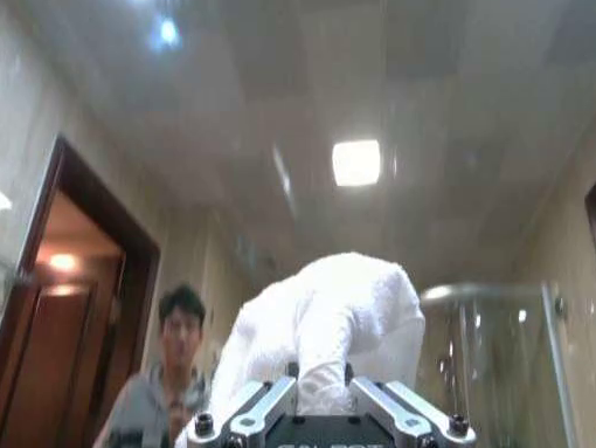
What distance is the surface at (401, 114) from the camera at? About 1563mm
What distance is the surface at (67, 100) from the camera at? About 1416mm
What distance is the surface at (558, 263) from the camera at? About 1662mm
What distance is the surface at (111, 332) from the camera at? About 1613mm
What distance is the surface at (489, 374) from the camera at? About 2050mm
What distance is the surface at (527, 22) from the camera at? About 1294mm
